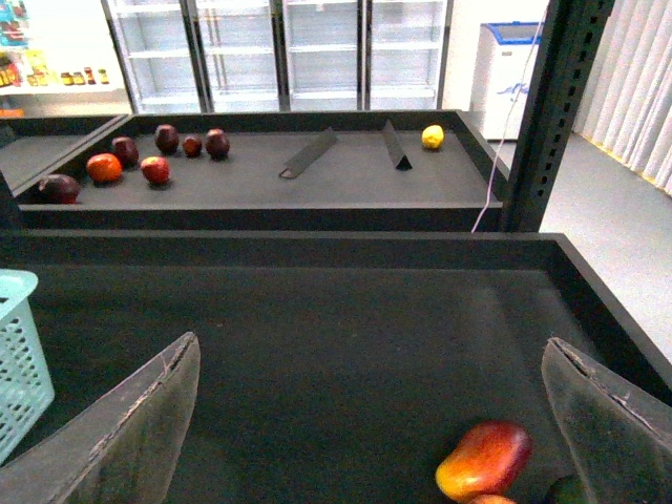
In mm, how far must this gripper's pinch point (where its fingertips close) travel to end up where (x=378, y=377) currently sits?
517

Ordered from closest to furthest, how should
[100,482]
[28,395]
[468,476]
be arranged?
[100,482], [468,476], [28,395]

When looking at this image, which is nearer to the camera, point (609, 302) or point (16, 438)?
point (16, 438)

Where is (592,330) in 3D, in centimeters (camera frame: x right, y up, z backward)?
(39.9, -11.4, -64.5)

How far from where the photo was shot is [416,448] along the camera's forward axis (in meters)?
0.495

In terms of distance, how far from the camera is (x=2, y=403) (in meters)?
0.464

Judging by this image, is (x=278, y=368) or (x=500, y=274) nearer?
(x=278, y=368)

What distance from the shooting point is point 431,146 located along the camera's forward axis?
1.305m

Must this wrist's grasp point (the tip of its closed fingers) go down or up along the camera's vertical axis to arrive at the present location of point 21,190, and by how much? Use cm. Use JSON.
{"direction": "up", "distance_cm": 17.6}

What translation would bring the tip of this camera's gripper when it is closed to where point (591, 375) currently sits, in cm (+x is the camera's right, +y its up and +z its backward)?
(4.3, -0.1, 1.7)

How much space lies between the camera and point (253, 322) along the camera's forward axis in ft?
2.260

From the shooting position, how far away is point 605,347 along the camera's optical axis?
24.16 inches

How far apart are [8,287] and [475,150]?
113.7 centimetres

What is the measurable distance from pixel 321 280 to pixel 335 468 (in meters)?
0.365

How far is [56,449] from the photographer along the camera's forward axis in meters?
0.063

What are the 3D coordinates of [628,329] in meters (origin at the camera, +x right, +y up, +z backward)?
(0.410, -0.101, -0.581)

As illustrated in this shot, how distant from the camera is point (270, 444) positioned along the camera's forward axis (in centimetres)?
50.9

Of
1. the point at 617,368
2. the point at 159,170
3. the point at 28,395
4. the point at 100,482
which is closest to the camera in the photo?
the point at 100,482

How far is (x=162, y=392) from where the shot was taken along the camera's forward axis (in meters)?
0.079

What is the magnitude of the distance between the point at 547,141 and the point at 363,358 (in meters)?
0.458

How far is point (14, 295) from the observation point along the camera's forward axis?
45.4 centimetres

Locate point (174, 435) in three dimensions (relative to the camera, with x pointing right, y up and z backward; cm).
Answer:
(-3.4, -3.7, -8.7)

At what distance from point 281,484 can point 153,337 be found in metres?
0.326

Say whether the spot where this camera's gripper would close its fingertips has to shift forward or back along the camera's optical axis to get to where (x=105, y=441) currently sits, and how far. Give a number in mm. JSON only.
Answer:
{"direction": "back", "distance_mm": 35}

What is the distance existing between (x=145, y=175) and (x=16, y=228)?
1.123ft

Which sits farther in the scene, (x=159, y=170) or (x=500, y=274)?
(x=159, y=170)

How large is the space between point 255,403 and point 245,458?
0.077 meters
